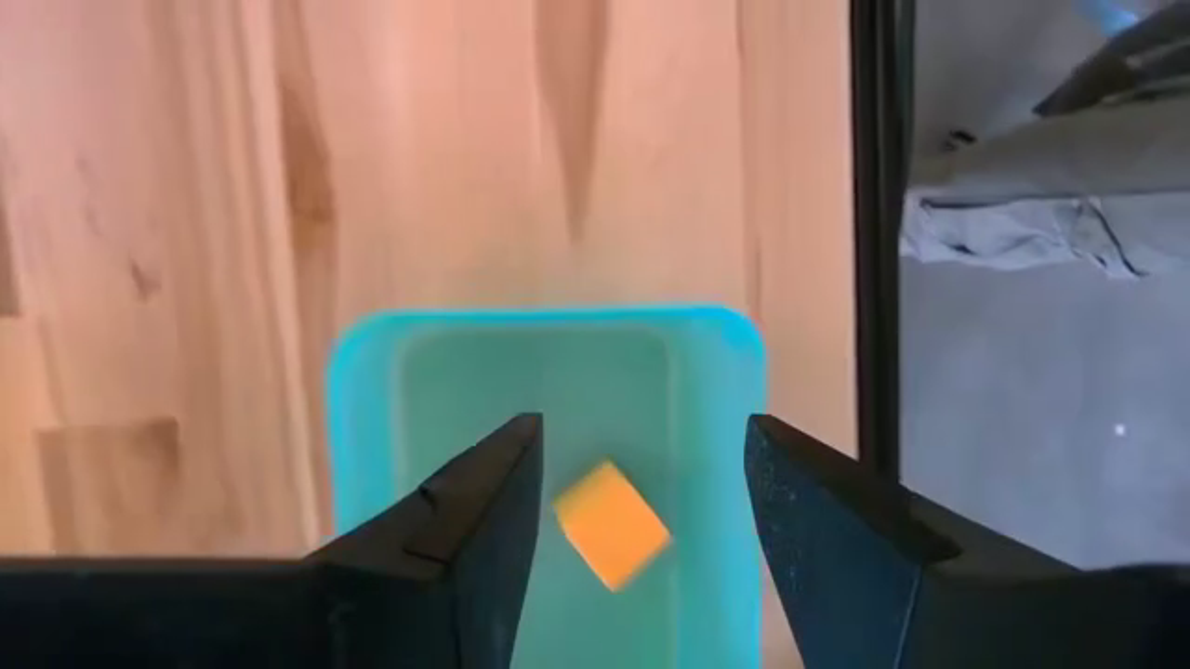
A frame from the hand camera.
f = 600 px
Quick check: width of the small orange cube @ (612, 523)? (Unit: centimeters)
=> 4.2 centimeters
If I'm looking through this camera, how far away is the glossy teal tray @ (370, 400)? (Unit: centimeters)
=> 22.9 centimeters
